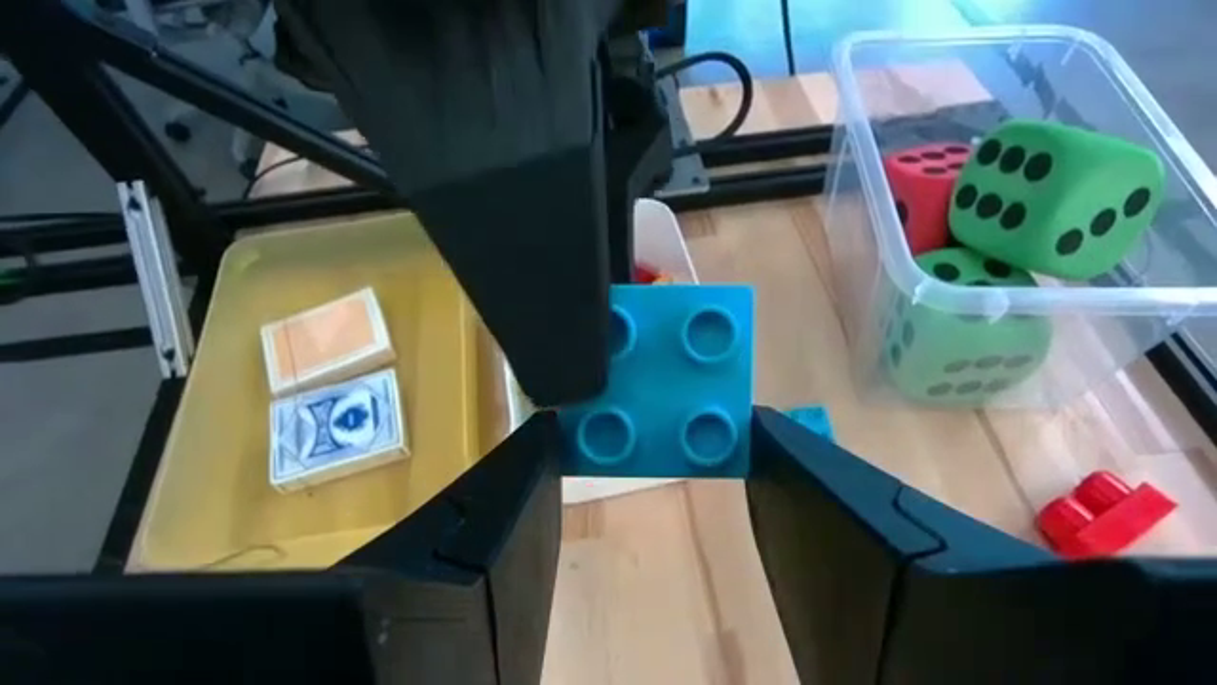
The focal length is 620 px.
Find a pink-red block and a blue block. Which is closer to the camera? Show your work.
Pink-red block: at (1092, 522), depth ~ 35.4 cm
Blue block: at (660, 429), depth ~ 9.8 cm
Compare the depths: 9.8 < 35.4
Closer to the camera: blue block
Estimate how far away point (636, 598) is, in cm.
37.3
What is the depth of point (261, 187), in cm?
60.8
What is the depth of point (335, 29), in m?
0.085
